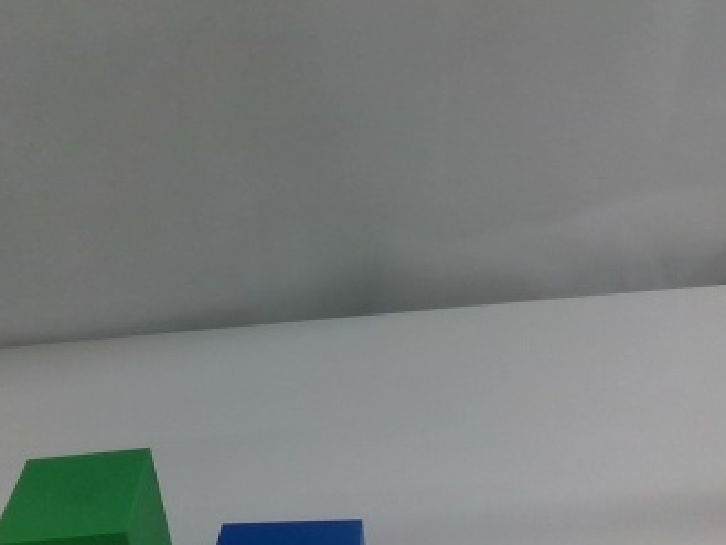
Let me check the distance from pixel (x=711, y=107) to the green cube at pixel (x=78, y=543).
A: 23.8 cm B: 41.6 cm C: 72.6 cm D: 126.7 cm
B
How much distance lies between pixel (x=268, y=532) and pixel (x=303, y=389), point to point?
A: 29.8 cm B: 17.8 cm C: 10.7 cm
B
Compute the norm of the vector from pixel (x=376, y=334) to pixel (x=250, y=307).
A: 8.6 cm B: 18.2 cm
A
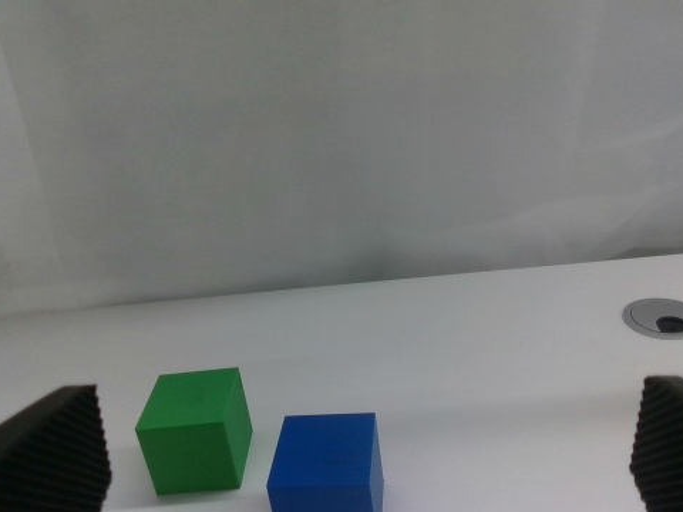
Let me check the distance from pixel (x=510, y=211) to the green cube at pixel (x=191, y=430).
A: 67.8 cm B: 18.7 cm C: 35.6 cm
C
How much distance lies between pixel (x=400, y=356) and pixel (x=653, y=73), point to point?
A: 32.0 cm B: 18.2 cm
A
Compute the norm of the vector from pixel (x=145, y=360) to pixel (x=669, y=84).
A: 49.1 cm B: 30.4 cm C: 18.8 cm
A
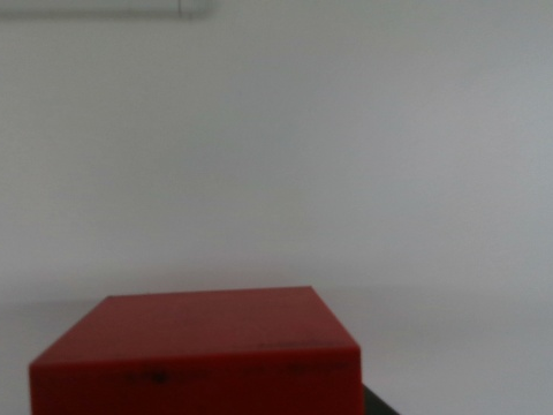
Let me check the distance from the red cube at pixel (x=197, y=353) to pixel (x=43, y=130).
A: 9.2 cm B: 16.6 cm
A
How much distance lies between pixel (x=368, y=216) and pixel (x=216, y=133), point to point?
A: 2.5 cm B: 5.0 cm
B
Compute the norm of the vector from pixel (x=476, y=208) to pixel (x=134, y=117).
A: 63.0 cm B: 10.2 cm C: 18.8 cm D: 34.4 cm
B
